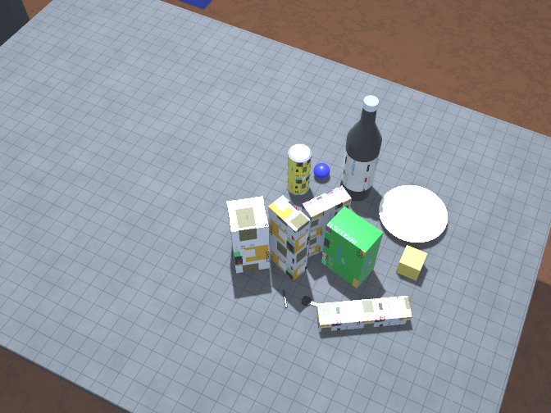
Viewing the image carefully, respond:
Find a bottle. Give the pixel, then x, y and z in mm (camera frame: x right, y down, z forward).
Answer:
(362, 152), at (184, -114, 1289)

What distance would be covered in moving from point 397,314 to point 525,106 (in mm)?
1666

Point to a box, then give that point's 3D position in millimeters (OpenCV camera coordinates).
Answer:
(288, 237), at (25, 60, 1197)

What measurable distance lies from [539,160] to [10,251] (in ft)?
4.172

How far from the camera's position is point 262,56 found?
171.5 cm

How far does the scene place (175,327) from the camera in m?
1.266

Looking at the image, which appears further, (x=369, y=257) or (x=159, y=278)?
(x=159, y=278)

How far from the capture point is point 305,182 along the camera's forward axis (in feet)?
4.623

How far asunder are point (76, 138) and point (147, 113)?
18.6 cm

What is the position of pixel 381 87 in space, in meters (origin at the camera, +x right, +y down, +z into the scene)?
(0.290, -0.325, 1.649)

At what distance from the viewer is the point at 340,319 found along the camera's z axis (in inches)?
48.52

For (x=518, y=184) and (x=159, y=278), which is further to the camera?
(x=518, y=184)

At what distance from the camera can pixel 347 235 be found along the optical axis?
1203 mm

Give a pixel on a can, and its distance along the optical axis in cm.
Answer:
(298,169), 136.1 cm

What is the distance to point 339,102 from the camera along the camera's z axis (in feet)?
5.310

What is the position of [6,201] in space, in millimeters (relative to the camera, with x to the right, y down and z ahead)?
(-618, -10, 1442)

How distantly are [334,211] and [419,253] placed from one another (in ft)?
0.718

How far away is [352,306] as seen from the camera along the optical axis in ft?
4.095

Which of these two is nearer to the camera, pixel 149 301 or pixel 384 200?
pixel 149 301

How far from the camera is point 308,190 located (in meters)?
1.457
